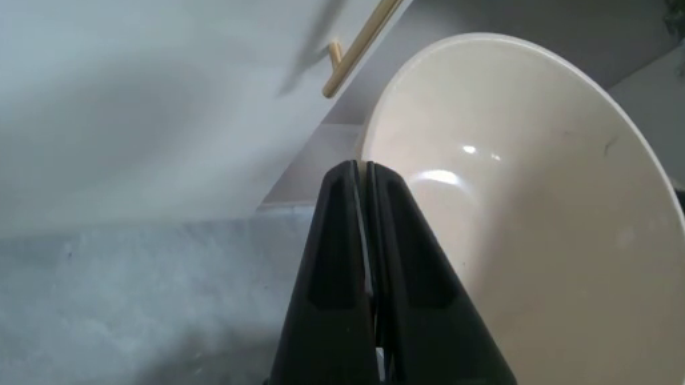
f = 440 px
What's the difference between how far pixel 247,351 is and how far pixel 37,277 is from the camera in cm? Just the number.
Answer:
10.0
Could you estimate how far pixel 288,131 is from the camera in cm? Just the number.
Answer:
46.4
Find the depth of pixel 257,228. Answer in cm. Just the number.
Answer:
83.9
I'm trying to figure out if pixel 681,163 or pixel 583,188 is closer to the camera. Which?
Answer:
pixel 583,188
